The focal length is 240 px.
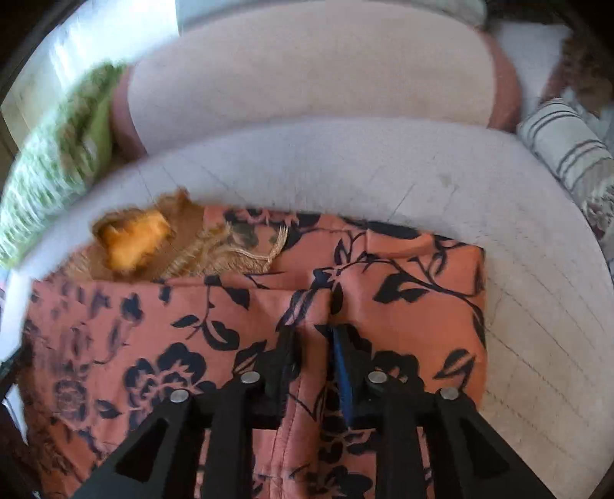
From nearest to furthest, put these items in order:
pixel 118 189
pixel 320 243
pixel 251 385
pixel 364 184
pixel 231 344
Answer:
pixel 251 385
pixel 231 344
pixel 320 243
pixel 364 184
pixel 118 189

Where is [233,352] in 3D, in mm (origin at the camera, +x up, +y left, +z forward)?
(-44, 41, 112)

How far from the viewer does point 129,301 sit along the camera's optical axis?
0.126m

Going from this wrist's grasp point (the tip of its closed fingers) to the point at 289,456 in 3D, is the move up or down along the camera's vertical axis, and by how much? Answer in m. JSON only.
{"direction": "down", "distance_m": 0.047}

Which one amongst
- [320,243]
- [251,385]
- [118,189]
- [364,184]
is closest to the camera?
[251,385]

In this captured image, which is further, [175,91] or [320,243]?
[175,91]

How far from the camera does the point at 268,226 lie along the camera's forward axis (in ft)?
0.582

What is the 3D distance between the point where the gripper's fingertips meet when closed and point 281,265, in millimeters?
53

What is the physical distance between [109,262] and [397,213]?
0.905 feet

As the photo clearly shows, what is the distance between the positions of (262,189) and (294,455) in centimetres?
21.4

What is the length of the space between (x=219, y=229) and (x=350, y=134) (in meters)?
0.205

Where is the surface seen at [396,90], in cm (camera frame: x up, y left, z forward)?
(24.4, -11.6, 24.4)

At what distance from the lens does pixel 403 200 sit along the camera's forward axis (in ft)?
0.650

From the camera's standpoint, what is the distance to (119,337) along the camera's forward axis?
0.117 meters

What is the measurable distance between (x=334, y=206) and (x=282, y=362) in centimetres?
14.9

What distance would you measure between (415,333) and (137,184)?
38.0cm

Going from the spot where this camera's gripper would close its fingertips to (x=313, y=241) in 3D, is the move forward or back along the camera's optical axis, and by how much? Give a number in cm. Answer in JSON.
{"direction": "forward", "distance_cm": 3.7}

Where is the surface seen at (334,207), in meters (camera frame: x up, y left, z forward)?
(0.051, -0.019, 0.199)

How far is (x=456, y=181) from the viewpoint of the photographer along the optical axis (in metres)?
0.210

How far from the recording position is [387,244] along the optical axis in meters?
0.156

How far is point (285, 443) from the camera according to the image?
8.4 centimetres

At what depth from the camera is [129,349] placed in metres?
0.113

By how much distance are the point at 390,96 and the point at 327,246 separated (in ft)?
0.843

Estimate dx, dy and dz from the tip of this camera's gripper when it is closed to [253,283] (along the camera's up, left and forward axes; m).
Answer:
(0.026, 0.038, 0.016)

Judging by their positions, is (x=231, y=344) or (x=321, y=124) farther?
(x=321, y=124)

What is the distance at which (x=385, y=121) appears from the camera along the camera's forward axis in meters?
0.277
